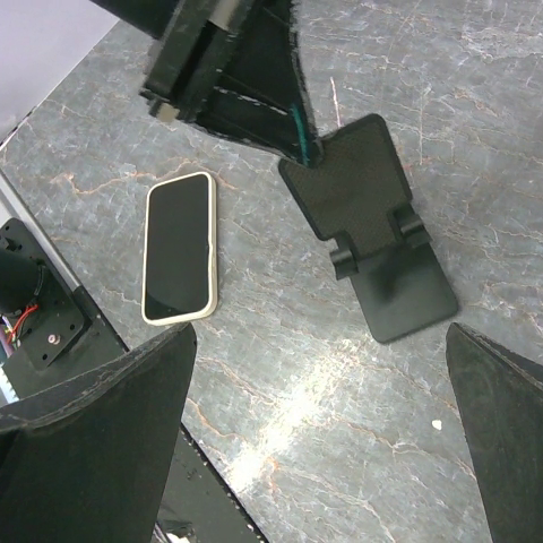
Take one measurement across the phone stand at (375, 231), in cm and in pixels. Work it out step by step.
Physical span ≈ 6.3 cm
Edge pixels: (331, 254), (415, 212)
Span in the image = √((415 - 331)² + (254 - 212)²) = 94 px
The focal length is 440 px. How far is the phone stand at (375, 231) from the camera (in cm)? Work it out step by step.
Distance = focal length · physical span / span in the image = 440 · 6.3 / 94 = 29.5 cm
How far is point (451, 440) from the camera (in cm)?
31.1
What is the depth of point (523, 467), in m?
0.093
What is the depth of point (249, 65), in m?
0.205
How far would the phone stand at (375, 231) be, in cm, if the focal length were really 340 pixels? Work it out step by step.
Distance = focal length · physical span / span in the image = 340 · 6.3 / 94 = 22.8 cm
